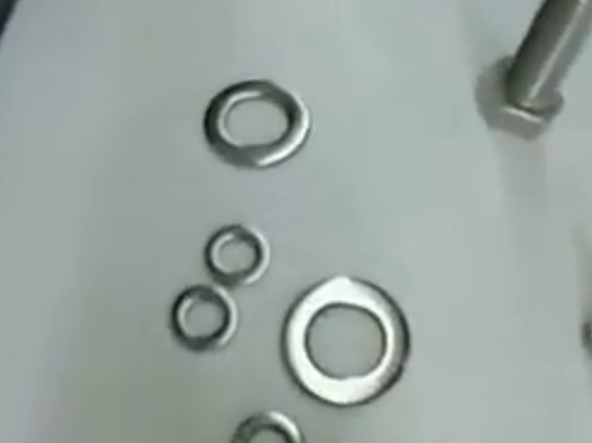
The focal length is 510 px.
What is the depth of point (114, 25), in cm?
20.1
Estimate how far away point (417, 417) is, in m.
0.13
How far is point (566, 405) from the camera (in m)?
0.13
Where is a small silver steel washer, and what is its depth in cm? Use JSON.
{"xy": [208, 294], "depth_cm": 14.7}
